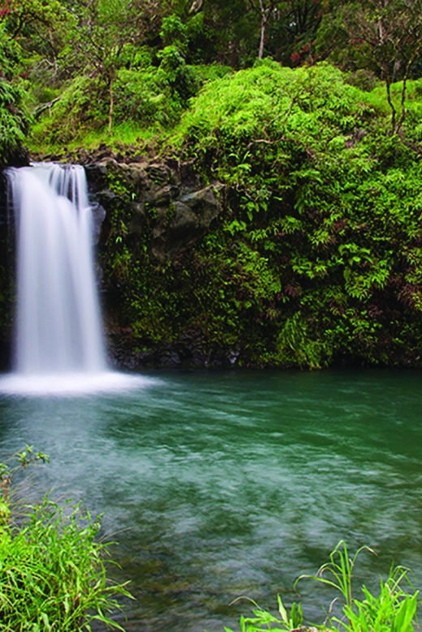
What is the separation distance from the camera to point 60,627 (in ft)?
8.30

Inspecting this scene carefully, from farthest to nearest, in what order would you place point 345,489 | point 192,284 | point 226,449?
point 192,284
point 226,449
point 345,489

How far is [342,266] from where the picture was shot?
12.3 metres

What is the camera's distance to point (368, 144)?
1367cm

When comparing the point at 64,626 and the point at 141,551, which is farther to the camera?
the point at 141,551

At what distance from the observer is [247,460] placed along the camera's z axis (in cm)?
577

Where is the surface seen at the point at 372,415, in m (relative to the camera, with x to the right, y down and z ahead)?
(2.36, 1.45, 7.85)

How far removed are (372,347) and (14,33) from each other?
12.0 metres

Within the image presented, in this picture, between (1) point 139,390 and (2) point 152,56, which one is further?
(2) point 152,56

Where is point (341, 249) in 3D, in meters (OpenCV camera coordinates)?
(2.95, -1.52, 12.16)

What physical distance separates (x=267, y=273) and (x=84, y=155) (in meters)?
4.86

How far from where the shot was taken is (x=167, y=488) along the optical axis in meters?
4.93

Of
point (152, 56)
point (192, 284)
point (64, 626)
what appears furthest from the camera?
point (152, 56)

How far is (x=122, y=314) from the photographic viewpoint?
11758mm

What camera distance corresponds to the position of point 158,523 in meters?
4.16

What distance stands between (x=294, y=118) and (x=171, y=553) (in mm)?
11731

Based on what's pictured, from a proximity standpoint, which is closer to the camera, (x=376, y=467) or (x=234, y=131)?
(x=376, y=467)

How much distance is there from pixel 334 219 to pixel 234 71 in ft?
26.2

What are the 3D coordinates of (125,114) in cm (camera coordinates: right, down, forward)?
(-226, -532, 1415)

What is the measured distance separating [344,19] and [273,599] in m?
18.2

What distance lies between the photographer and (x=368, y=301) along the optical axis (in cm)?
1226

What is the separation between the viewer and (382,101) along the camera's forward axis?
49.3 feet

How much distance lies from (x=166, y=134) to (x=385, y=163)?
5.48 m
